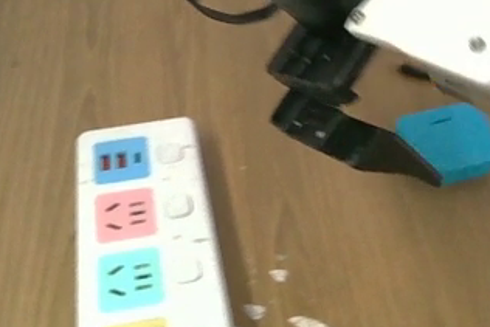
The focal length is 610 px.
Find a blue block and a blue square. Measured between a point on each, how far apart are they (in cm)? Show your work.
Blue block: at (456, 137), depth ≈ 41.3 cm
Blue square: at (121, 158), depth ≈ 38.5 cm
Difference in the image plane ≈ 22.3 cm
Depth difference = 41.3 − 38.5 = 2.8 cm
Total distance = √(difference in the image plane² + depth difference²) = √(22.3² + 2.8²) = 22.5 cm
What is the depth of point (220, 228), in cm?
38.4
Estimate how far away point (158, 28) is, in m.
0.529
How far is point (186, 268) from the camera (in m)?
0.329
